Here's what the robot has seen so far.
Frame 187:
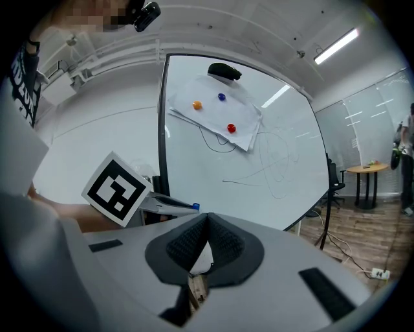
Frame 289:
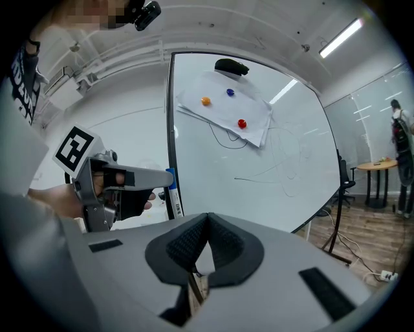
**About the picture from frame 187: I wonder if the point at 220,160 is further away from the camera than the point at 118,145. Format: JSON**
{"result": false}

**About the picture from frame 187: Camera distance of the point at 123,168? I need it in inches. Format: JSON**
{"result_in": 3.5}

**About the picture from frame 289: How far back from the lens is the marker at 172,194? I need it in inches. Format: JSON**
{"result_in": 6.4}

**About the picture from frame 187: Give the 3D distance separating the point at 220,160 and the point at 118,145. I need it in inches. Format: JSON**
{"result_in": 56.7}

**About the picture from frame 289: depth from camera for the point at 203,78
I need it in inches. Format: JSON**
{"result_in": 11.5}

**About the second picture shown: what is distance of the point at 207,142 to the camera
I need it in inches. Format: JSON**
{"result_in": 10.6}

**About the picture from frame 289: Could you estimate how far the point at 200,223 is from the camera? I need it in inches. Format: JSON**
{"result_in": 3.5}

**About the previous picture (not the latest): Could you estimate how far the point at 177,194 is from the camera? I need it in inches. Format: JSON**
{"result_in": 9.9}

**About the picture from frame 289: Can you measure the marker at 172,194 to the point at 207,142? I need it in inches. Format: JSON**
{"result_in": 6.6}

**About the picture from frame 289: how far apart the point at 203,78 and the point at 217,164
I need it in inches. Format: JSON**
{"result_in": 12.7}

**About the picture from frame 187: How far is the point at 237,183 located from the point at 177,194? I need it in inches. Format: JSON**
{"result_in": 7.1}

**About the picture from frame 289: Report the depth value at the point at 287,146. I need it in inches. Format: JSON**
{"result_in": 12.4}

